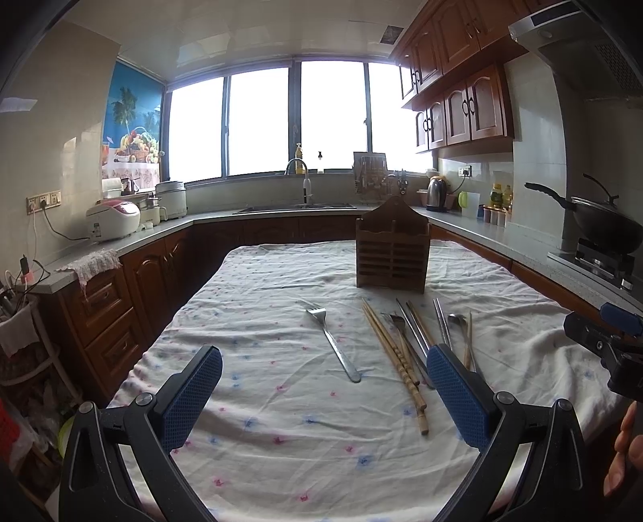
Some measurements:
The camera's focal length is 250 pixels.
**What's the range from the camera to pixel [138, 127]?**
Around 137.5 centimetres.

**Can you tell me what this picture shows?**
It shows a kitchen with dark wooden cabinets, where a cloth-covered table holds cutlery, chopsticks and a wooden holder in front of two gripper jaws.

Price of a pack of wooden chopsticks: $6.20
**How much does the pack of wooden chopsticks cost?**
The pack of wooden chopsticks costs $6.20.

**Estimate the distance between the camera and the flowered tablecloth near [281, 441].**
Depth: 18.8 centimetres.

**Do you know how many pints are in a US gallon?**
Eight pints

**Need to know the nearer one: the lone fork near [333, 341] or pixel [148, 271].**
The lone fork near [333, 341] is nearer.

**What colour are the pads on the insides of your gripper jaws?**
Dark blue

